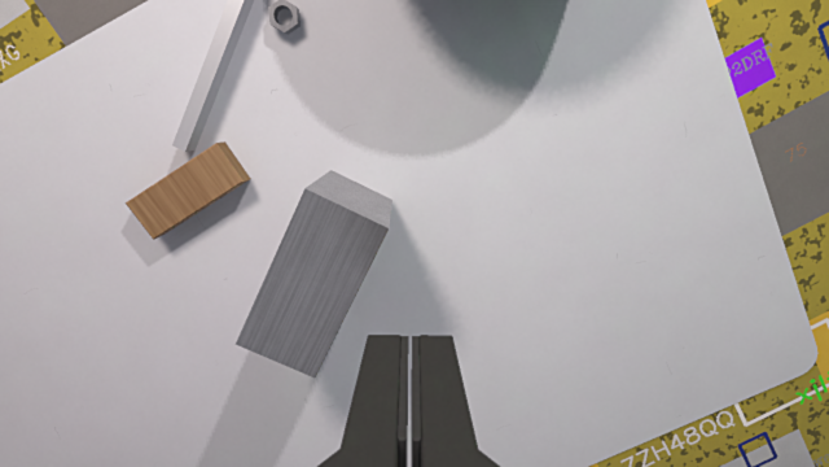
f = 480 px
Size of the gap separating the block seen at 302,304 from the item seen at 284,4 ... 8.4 cm
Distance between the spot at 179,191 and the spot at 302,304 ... 11.9 cm
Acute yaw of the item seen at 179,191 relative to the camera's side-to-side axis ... 31 degrees
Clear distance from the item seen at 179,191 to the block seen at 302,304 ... 4.3 cm
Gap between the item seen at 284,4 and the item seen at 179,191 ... 7.6 cm
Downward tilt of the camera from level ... 77 degrees
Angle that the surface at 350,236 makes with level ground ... 0 degrees
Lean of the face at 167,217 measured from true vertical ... 90 degrees
